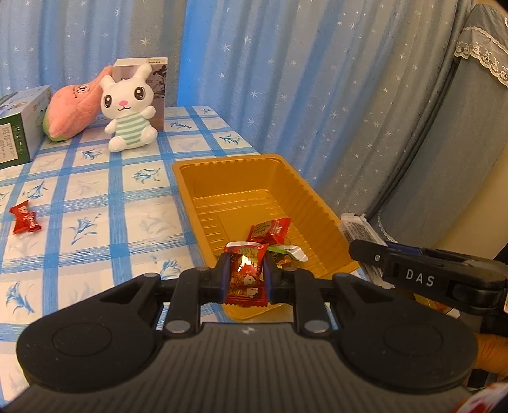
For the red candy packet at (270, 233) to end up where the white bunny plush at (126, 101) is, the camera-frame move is 11 inches to the left, 10 inches up and 3 inches forward.
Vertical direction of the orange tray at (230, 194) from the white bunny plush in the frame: down
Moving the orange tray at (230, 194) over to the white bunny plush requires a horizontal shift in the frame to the left.
